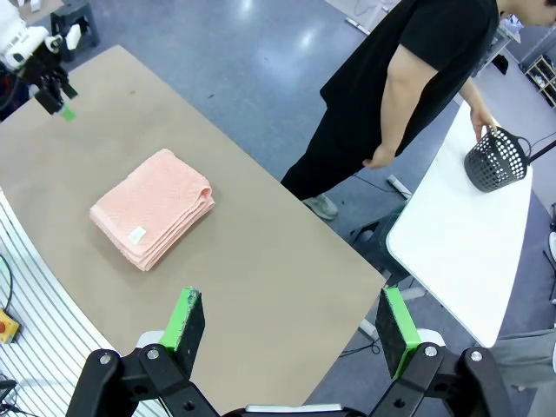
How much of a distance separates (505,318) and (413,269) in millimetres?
1923

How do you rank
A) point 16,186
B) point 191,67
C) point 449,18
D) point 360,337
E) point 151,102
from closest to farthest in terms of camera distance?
point 449,18, point 16,186, point 151,102, point 360,337, point 191,67

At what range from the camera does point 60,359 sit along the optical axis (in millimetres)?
642

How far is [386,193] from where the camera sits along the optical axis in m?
2.114

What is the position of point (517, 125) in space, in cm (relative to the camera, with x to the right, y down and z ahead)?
(298.2, -110.3, 301.8)

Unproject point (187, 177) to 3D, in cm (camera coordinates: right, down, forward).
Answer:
(-21.8, -8.6, 72.4)

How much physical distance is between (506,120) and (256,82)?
118.28 inches

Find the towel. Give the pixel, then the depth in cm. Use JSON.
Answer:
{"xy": [154, 209], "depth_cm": 68.4}

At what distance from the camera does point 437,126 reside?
2.602m

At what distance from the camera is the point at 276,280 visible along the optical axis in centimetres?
75.8

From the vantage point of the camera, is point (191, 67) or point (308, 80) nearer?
point (191, 67)

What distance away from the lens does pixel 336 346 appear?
734 millimetres

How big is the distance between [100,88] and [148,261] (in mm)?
595

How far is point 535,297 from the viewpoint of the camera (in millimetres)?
2169

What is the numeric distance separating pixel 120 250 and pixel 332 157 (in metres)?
0.727

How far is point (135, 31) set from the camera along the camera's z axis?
6.750 ft

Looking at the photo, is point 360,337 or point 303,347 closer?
point 303,347

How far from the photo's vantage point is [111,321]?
61.4cm
